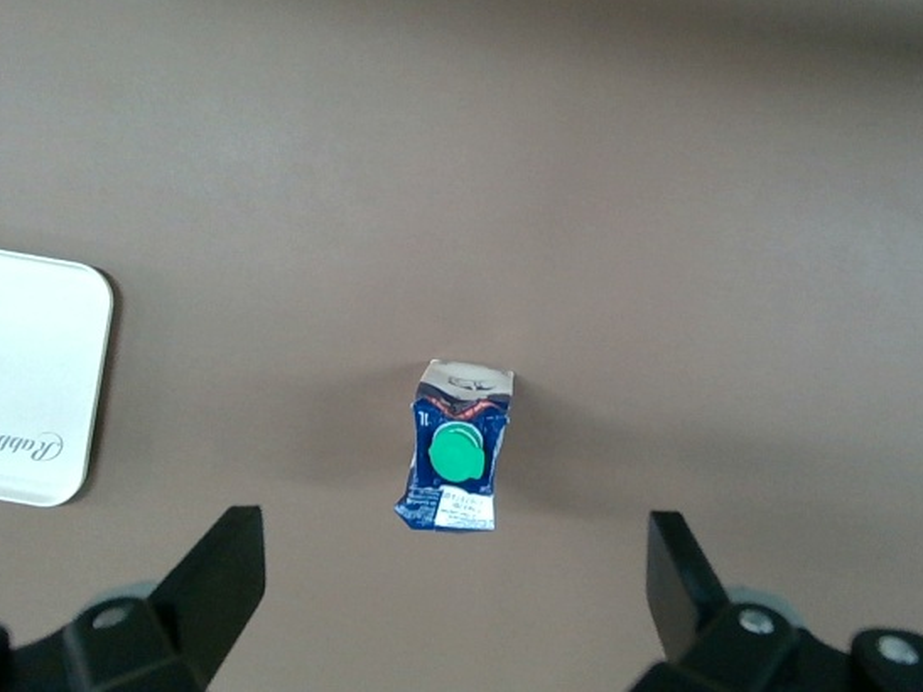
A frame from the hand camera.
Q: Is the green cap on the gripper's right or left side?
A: Left
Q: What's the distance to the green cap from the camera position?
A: 40.1cm
